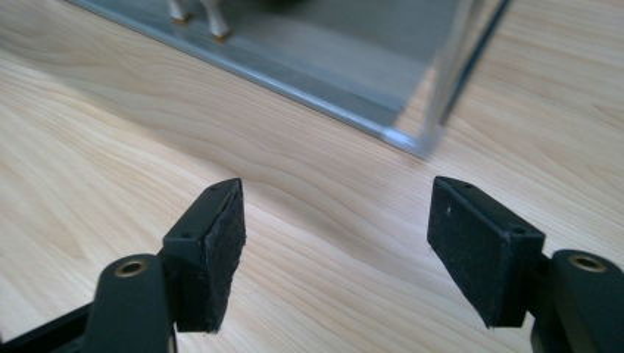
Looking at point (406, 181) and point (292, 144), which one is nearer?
point (406, 181)

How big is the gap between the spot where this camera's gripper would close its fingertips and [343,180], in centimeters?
11.7

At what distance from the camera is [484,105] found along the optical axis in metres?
0.25

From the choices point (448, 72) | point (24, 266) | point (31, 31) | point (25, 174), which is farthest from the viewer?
point (31, 31)

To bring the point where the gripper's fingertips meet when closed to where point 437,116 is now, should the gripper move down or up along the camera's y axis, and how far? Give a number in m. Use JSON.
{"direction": "up", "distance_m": 0.048}

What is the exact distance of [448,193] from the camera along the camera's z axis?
0.09 meters

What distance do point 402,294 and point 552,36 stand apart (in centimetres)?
26.1

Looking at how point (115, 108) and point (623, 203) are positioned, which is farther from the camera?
point (115, 108)

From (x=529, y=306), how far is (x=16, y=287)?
28.8 centimetres

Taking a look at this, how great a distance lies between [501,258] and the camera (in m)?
0.07

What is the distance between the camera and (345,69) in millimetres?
275

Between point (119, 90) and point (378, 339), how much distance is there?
295mm

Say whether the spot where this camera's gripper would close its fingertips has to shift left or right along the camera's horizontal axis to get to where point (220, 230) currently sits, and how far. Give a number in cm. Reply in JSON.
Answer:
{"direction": "left", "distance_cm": 3.1}

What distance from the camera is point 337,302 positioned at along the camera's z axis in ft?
0.63

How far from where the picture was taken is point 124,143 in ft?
0.86

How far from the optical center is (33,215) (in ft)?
0.78

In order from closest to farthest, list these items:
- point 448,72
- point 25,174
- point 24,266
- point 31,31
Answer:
point 448,72 → point 24,266 → point 25,174 → point 31,31

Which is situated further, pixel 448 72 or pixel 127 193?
pixel 127 193

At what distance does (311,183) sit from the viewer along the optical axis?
229 millimetres

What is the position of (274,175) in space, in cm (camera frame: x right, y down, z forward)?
(-2.6, -0.1, 23.5)

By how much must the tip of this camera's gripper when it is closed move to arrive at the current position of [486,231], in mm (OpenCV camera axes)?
(32, 4, -39)

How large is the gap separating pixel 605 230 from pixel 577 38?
174mm

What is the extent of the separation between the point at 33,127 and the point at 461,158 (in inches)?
14.11

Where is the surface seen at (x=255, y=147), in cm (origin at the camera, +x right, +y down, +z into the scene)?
(-4.3, -2.3, 24.7)

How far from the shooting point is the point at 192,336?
0.19 metres

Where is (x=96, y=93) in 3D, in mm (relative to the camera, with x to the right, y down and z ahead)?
(-197, -77, 292)

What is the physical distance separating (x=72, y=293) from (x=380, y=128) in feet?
0.78
